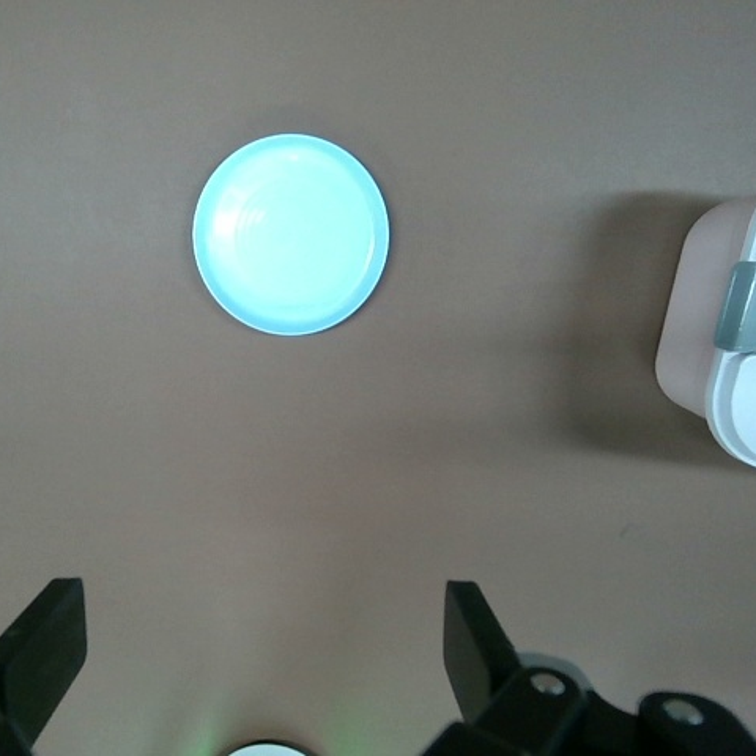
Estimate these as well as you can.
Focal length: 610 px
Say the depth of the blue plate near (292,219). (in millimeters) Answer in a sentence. From where the picture was taken, the blue plate near (292,219) is about 584 millimeters away.
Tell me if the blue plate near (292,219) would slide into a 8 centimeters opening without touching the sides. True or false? false
